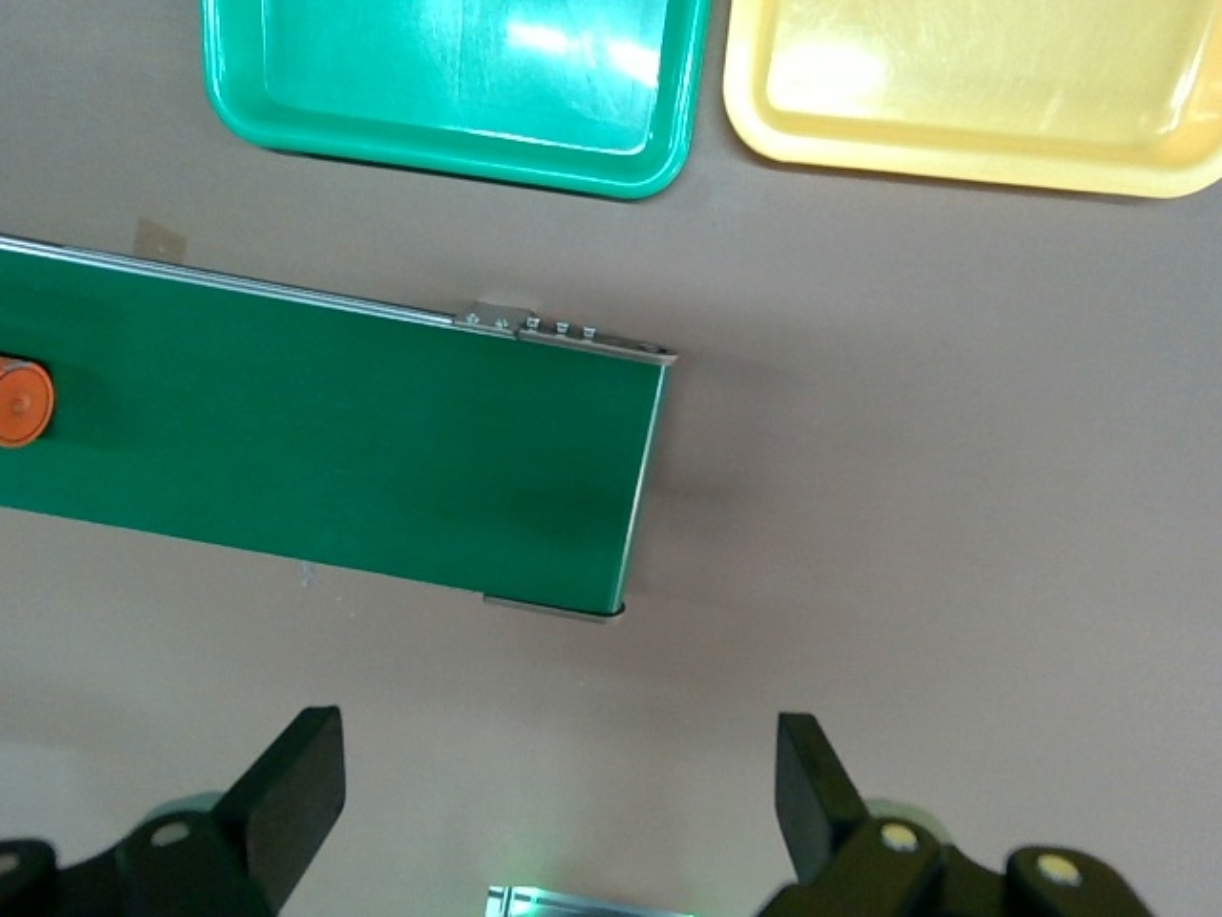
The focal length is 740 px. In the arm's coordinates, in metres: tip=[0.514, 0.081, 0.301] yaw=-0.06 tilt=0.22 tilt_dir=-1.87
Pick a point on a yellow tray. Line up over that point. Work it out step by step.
Yellow tray: at (1051, 94)
Spot straight below the gripper: (614, 427)
Error right in the image ≈ 0.227 m
Error up in the image ≈ 0.164 m
Image right, in the arm's axes = (cos(yaw), sin(yaw)) = (cos(-0.06), sin(-0.06)) = (0.998, -0.060)
Image up, in the arm's axes = (-sin(yaw), cos(yaw)) = (0.060, 0.998)
Move = error right × image right + error up × image up = 0.227 × (0.998, -0.060) + 0.164 × (0.060, 0.998) = (0.236, 0.150) m
Target = tip + move = (0.514, 0.081) + (0.236, 0.150) = (0.750, 0.231) m
Length of the move = √(0.236² + 0.150²) = 0.280 m
Lined up before the move (within 0.02 m)? 0.280 ≥ 0.02, so no
